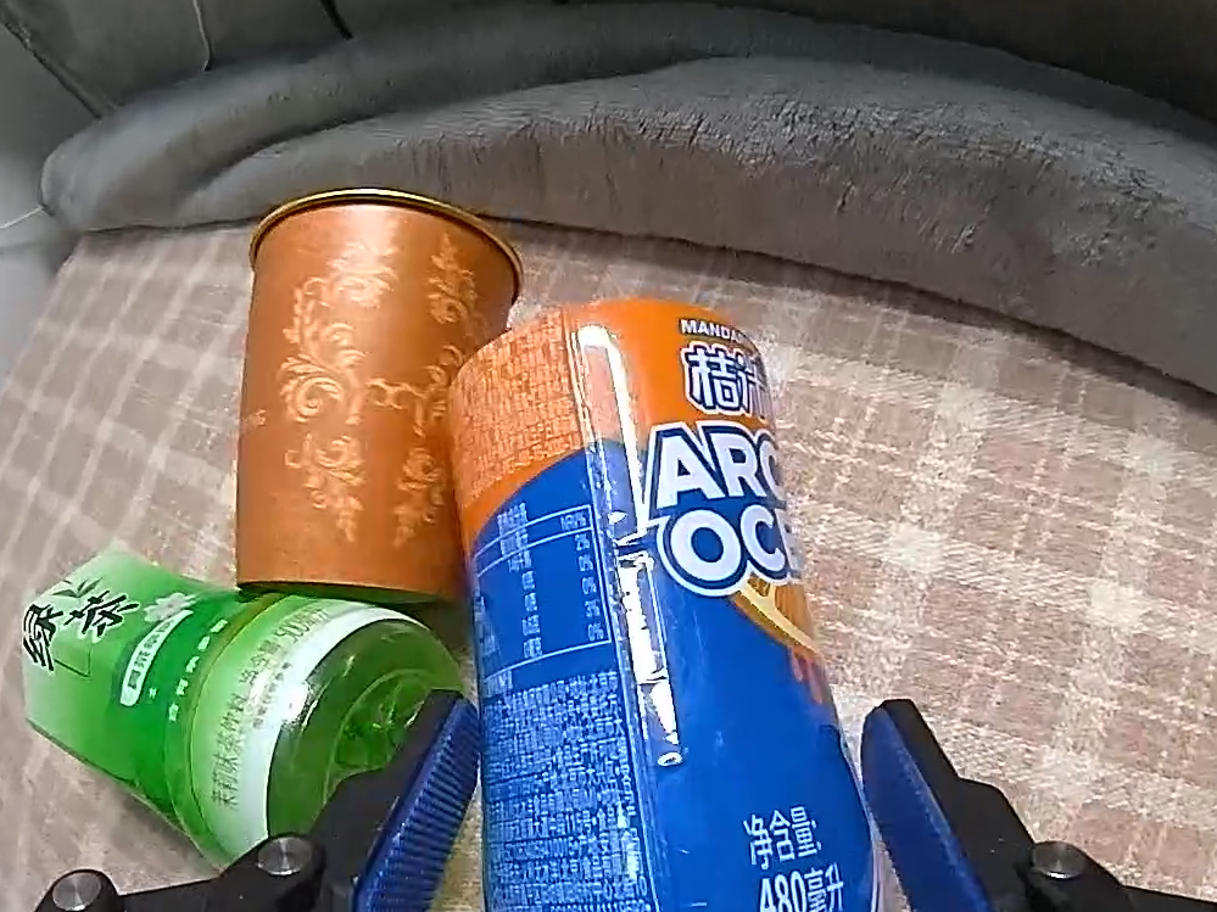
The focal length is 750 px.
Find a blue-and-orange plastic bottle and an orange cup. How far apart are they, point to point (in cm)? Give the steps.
Blue-and-orange plastic bottle: at (688, 906), depth ~ 8.5 cm
Orange cup: at (377, 290), depth ~ 14.4 cm
Difference in the image plane ~ 11.5 cm
Depth difference = 14.4 - 8.5 = 5.9 cm
Straight-line distance = sqrt(difference in the image plane**2 + depth difference**2) = sqrt(11.5**2 + 5.9**2) = 12.9 cm
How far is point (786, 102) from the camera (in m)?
0.15
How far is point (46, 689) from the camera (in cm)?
13.8
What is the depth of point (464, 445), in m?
0.12
